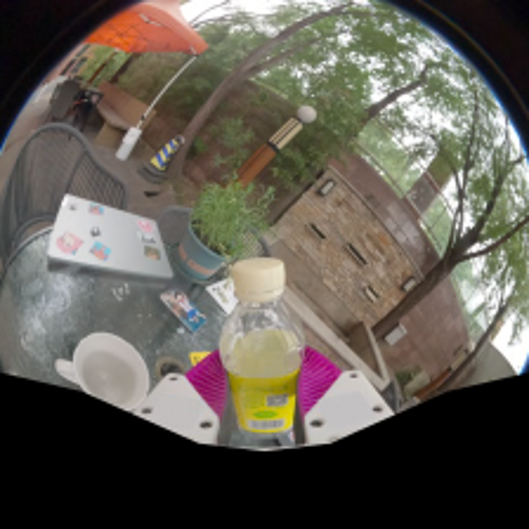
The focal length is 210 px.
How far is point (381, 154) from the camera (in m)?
2.689
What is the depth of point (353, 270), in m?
3.424
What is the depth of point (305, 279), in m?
3.589
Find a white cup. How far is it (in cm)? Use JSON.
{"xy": [107, 367], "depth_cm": 17.5}
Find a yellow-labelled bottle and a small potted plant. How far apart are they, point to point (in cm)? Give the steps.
Yellow-labelled bottle: at (260, 345), depth ~ 9.6 cm
Small potted plant: at (220, 218), depth ~ 47.3 cm
Difference in the image plane ~ 18.0 cm
Depth difference = 47.3 - 9.6 = 37.7 cm
Straight-line distance = sqrt(difference in the image plane**2 + depth difference**2) = sqrt(18.0**2 + 37.7**2) = 41.8 cm
